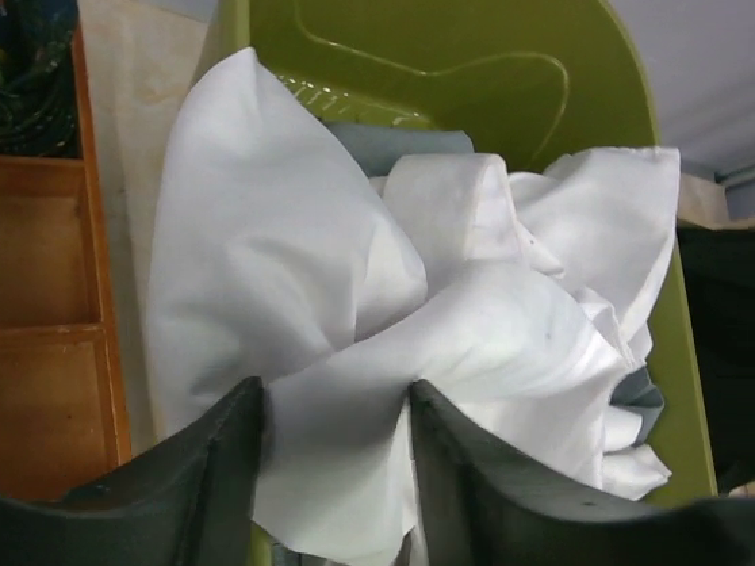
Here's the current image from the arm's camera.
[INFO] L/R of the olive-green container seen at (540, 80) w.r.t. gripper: right
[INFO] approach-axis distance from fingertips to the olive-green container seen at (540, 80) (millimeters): 280
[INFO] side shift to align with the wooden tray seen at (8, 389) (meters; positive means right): -0.17
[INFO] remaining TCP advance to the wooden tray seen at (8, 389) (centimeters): 7
